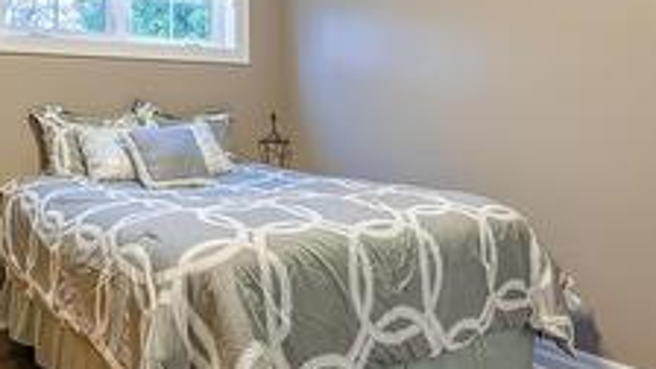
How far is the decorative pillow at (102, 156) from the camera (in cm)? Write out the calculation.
Endpoints: (76, 130), (136, 180)
Physical span ≈ 37.0 cm
Span in the image = √((136 - 76)² + (180 - 130)²) = 78 px
Focal length ≈ 640 px
Depth = focal length × physical span / span in the image = 640 × 37.0 / 78 = 303.6 cm
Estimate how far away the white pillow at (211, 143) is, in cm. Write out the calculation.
Endpoints: (201, 117), (225, 173)
Physical span ≈ 30.8 cm
Span in the image = √((225 - 201)² + (173 - 117)²) = 61 px
Depth = focal length × physical span / span in the image = 640 × 30.8 / 61 = 323.1 cm
